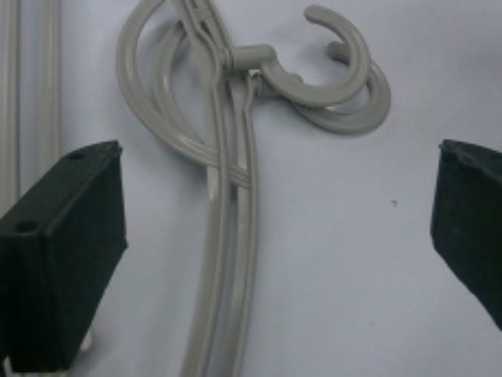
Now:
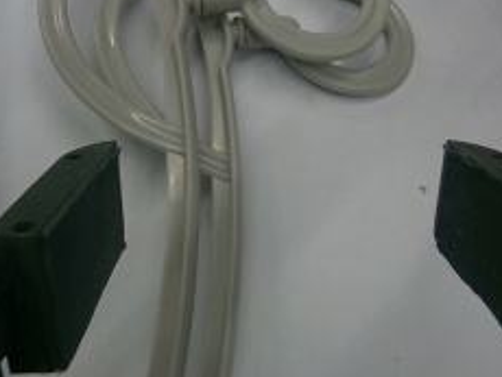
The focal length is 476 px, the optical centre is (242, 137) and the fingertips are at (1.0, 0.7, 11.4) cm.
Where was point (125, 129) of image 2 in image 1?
[175, 147]
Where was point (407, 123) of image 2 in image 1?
[385, 153]
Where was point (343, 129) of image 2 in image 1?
[336, 157]
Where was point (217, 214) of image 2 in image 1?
[241, 212]
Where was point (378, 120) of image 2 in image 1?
[363, 151]
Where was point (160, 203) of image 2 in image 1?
[200, 205]
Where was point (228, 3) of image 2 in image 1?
[250, 63]
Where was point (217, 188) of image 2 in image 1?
[241, 194]
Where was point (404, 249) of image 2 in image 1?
[392, 253]
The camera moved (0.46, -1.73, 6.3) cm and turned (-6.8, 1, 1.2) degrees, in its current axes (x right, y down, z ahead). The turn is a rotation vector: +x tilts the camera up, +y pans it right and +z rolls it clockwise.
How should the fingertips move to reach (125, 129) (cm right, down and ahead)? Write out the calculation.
Same point in image 1: (175, 147)
Lens distortion: small
Corrected for the turn = (175, 147) rotated by (6.8, -1, -1.2) degrees = (166, 92)
Parallax in x = 166 - 125 = 41 px
Pixels from centre = 166 - 242 = -76 px
Depth = (focal length × move right - pixels from centre × move ahead) / parallax = (476 × 0.46 - (-76) × 6.3) / 41 = (218.96 - (-478.8)) / 41 = 697.76 / 41 = 17.0 cm
Right of the camera = (x - centre x) × depth / focal length = (125 - 242) × 17.0 / 476 = -4.2 cm
Down from the camera = (y - centre y) × depth / focal length = (129 - 137) × 17.0 / 476 = -0.3 cm
Offset = (right, down, depth) - fingertips = (-4.2, -0.3, 17.0) - (1.0, 0.7, 11.4) = (-5.2, -1.0, 5.6) cm
Would closing now pinch that exact spot? no
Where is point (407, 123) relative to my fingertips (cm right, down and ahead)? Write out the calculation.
Same point in image 1: (385, 153)
Lens distortion: small
Corrected for the turn = (385, 153) rotated by (6.8, -1, -1.2) degrees = (376, 94)
Parallax in x = 376 - 407 = -31 px
Pixels from centre = 376 - 242 = 134 px
Depth = (focal length × move right - pixels from centre × move ahead) / parallax = (476 × 0.46 - 134 × 6.3) / (-31) = (218.96 - 844.2) / (-31) = -625.24 / (-31) = 20.2 cm
Right of the camera = (x - centre x) × depth / focal length = (407 - 242) × 20.2 / 476 = 7.0 cm
Down from the camera = (y - centre y) × depth / focal length = (123 - 137) × 20.2 / 476 = -0.6 cm
Offset = (right, down, depth) - fingertips = (7.0, -0.6, 20.2) - (1.0, 0.7, 11.4) = (6.0, -1.3, 8.8) cm
Would closing now pinch that exact spot? no
